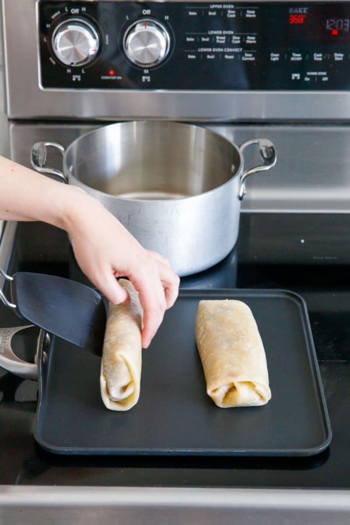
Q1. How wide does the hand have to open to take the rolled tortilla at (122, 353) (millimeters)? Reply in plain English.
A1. 40mm wide.

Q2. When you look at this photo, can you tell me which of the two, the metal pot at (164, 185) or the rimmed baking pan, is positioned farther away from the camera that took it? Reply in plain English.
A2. That's the metal pot.

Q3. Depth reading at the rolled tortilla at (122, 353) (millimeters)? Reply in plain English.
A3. 1049mm.

